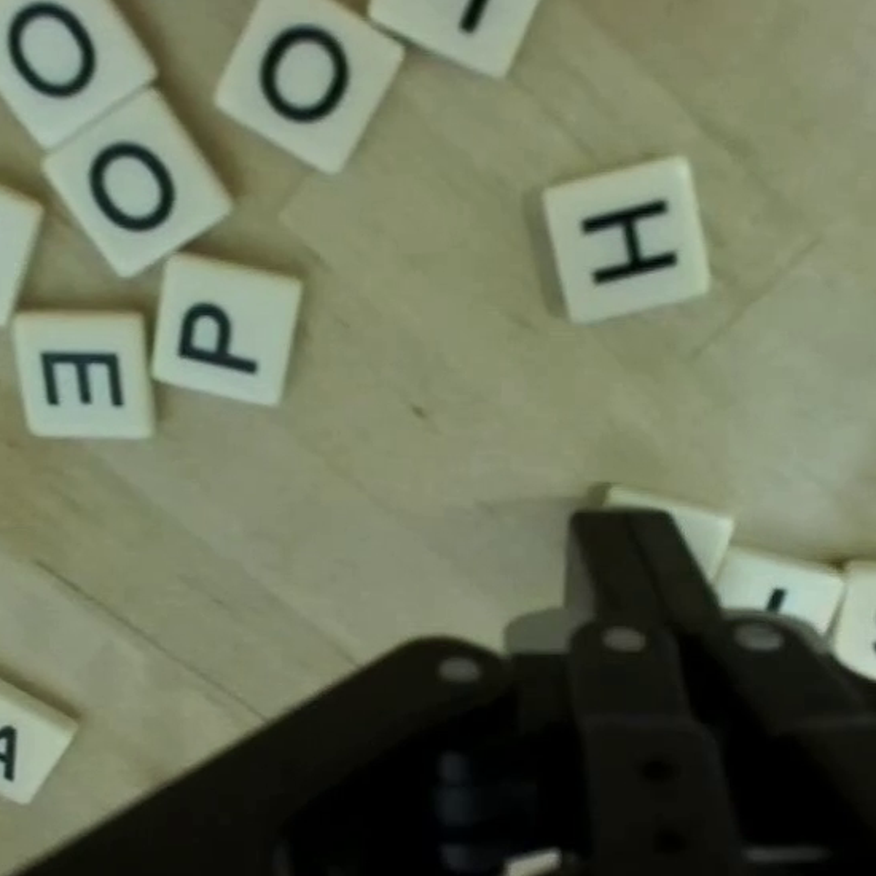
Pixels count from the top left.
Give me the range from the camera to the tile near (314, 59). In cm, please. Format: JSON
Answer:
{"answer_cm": 14.6}
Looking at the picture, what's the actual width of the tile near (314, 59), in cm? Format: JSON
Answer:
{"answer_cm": 1.9}
